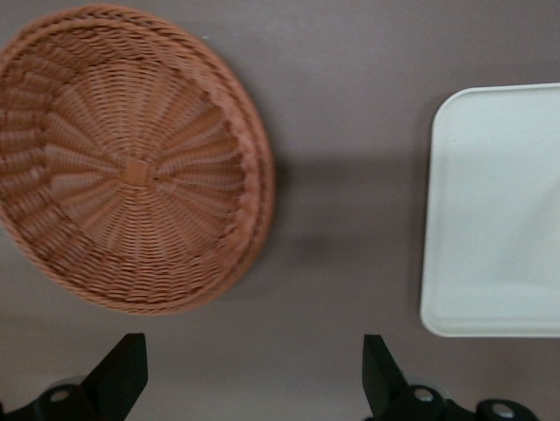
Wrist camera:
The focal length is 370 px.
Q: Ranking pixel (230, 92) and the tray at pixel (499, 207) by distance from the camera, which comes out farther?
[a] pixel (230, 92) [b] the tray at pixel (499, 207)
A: [b]
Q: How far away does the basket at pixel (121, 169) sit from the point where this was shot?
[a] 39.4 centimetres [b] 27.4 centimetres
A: [a]
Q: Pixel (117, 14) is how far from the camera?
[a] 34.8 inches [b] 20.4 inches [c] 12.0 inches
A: [c]
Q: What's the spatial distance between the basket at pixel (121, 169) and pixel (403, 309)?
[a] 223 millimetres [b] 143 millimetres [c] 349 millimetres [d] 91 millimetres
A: [c]
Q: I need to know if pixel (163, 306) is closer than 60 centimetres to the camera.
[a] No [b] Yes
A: [b]
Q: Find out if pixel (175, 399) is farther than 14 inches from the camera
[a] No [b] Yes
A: [b]
